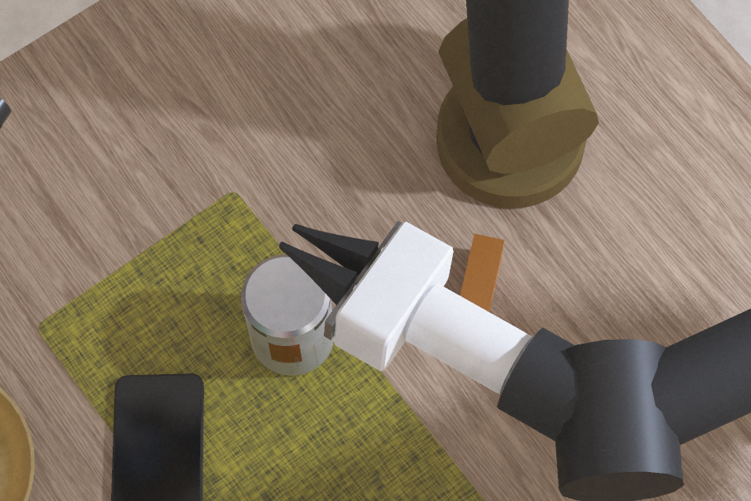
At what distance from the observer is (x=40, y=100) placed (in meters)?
1.62

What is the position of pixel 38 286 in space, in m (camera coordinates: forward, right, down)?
(1.550, -0.303, 0.033)

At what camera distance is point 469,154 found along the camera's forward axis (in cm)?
155.5

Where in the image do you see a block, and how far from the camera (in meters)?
(482, 270), 1.509 meters

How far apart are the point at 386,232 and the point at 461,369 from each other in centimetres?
46.2

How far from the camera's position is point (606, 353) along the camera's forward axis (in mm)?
1078

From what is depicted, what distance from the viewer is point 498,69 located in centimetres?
138.1

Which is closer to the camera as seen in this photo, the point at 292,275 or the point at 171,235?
the point at 292,275

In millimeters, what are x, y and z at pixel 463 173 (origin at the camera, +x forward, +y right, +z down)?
(1549, 79, -69)

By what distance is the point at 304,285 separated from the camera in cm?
143.0

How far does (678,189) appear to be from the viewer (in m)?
1.58

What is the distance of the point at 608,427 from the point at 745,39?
1524 mm

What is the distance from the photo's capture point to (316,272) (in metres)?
1.14

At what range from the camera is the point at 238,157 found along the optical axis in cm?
159.5

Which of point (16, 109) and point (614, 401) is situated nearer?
point (614, 401)

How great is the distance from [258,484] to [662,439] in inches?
19.96

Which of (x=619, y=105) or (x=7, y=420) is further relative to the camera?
(x=619, y=105)

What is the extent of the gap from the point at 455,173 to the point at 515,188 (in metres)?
0.06
